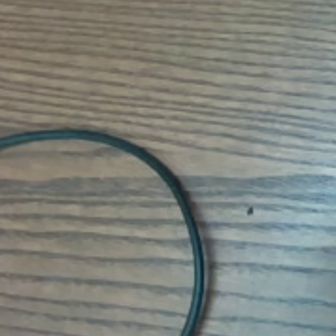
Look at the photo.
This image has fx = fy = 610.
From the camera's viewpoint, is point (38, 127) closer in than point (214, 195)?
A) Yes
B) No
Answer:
B)
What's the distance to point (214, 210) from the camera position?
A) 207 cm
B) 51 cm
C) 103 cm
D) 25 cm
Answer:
D)
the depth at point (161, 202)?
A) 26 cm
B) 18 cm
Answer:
A)
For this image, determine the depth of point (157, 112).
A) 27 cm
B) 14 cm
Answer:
A)
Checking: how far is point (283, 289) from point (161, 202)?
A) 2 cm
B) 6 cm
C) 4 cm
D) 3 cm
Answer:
B)
